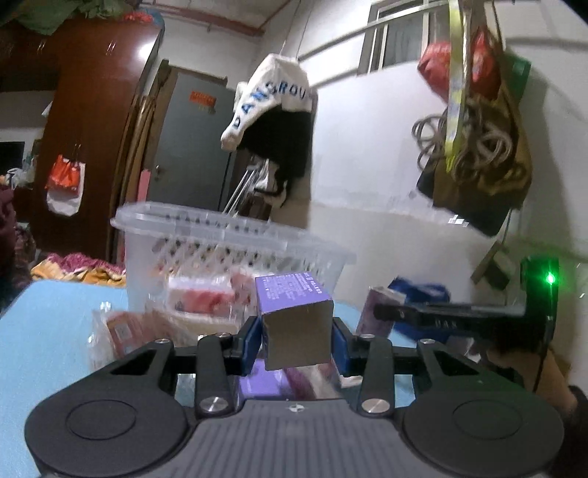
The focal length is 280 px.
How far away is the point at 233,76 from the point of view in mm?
2433

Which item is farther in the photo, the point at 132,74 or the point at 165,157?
the point at 165,157

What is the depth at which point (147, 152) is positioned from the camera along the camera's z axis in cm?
218.9

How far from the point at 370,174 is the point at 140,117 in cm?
222.8

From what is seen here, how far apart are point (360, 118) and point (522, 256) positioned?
0.891 metres

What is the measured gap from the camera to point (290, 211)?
1511 mm

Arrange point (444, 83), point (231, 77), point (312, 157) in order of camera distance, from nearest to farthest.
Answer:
point (444, 83) < point (312, 157) < point (231, 77)

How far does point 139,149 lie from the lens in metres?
2.088

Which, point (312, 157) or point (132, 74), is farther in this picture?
point (132, 74)

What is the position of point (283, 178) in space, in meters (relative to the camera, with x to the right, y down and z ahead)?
(-0.054, -0.437, 1.394)

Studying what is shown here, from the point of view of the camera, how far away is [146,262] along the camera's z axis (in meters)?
0.245

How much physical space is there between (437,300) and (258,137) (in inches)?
41.19

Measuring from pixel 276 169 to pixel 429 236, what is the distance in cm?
85.2

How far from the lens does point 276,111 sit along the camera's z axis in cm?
124.6

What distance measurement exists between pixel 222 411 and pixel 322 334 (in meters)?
0.076

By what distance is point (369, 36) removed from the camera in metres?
1.057

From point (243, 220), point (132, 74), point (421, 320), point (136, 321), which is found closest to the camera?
point (136, 321)

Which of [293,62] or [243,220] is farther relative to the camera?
[293,62]

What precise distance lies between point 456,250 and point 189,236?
0.748 m

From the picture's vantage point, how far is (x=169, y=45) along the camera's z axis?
77.74 inches

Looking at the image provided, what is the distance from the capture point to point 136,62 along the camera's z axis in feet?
5.039

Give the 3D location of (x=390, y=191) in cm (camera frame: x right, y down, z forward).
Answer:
(35.8, -25.7, 94.5)

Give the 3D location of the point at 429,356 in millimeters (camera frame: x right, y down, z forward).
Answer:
(47, 33, 83)
